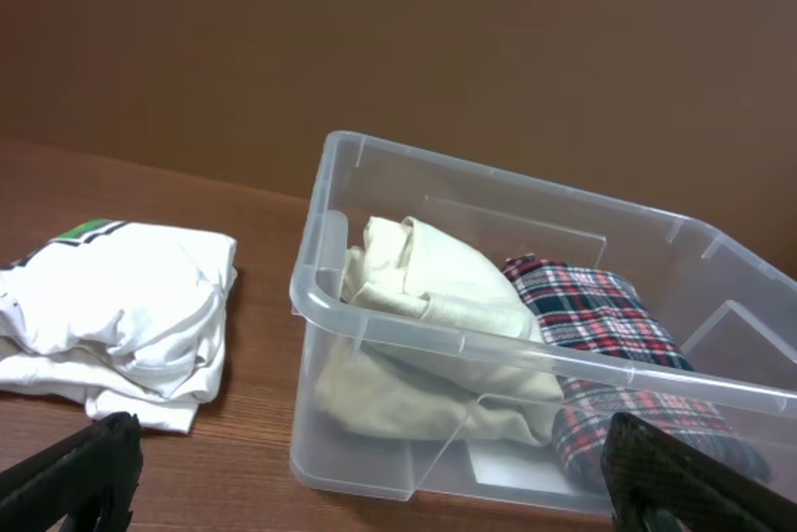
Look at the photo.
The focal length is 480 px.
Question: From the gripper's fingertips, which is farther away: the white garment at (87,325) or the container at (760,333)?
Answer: container

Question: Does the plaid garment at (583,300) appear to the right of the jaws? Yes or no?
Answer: yes

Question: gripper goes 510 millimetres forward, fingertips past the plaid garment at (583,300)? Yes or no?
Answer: yes

